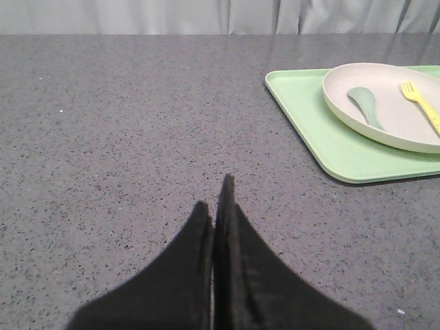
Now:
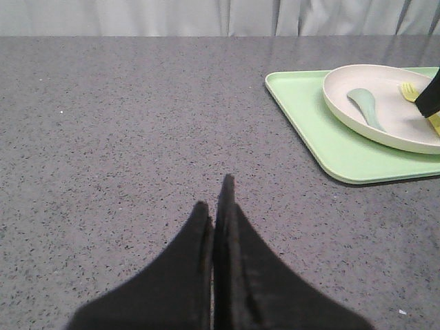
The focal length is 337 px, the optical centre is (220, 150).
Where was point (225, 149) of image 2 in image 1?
[225, 148]
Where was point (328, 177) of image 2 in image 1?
[328, 177]
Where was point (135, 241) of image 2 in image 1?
[135, 241]
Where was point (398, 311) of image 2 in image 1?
[397, 310]
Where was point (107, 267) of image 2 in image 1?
[107, 267]
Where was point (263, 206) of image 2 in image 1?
[263, 206]
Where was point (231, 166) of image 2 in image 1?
[231, 165]
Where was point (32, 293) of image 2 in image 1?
[32, 293]
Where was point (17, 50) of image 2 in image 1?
[17, 48]
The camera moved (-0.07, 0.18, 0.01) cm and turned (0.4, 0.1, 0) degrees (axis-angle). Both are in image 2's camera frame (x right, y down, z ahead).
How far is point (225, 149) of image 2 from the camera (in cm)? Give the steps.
In image 1: (225, 148)
Lens distortion: small
Corrected for the turn = (225, 148) rotated by (-0.4, -0.1, 0) degrees = (224, 150)
Parallax in x = 224 - 225 = -1 px, too small to triangulate
Depth by eye ≈ 41.5 cm
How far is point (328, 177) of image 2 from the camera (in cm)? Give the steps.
In image 1: (328, 177)
Lens distortion: small
Corrected for the turn = (328, 177) rotated by (-0.4, -0.1, 0) degrees = (327, 179)
Parallax in y = 179 - 177 = 2 px, too small to triangulate
Depth by eye ≈ 38.8 cm
